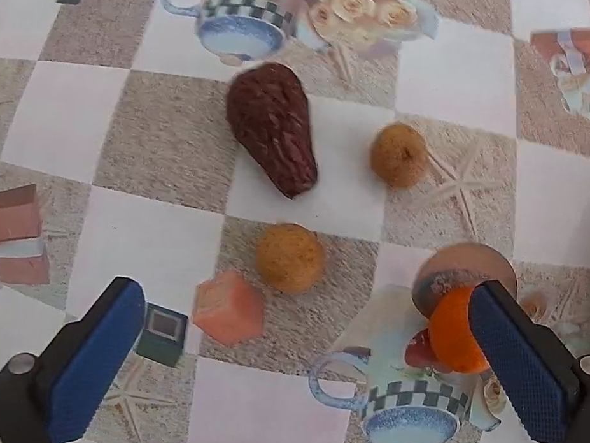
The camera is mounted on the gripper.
Operator: Say someone nudges the smooth round orange seen at x=450, y=333 straight away from the middle of the picture. Would it slide left or right?
Robot: right
Operator: If the gripper drifted off the smooth round orange seen at x=450, y=333 and ended up over the wrinkly brown fruit seen at x=272, y=129, which way did it drift, right or left?
Robot: left
Operator: Starting a slow upward pan at the bottom of the picture, which would a viewer see before the other: the wrinkly brown fruit seen at x=272, y=129 or the smooth round orange seen at x=450, y=333?
Robot: the smooth round orange
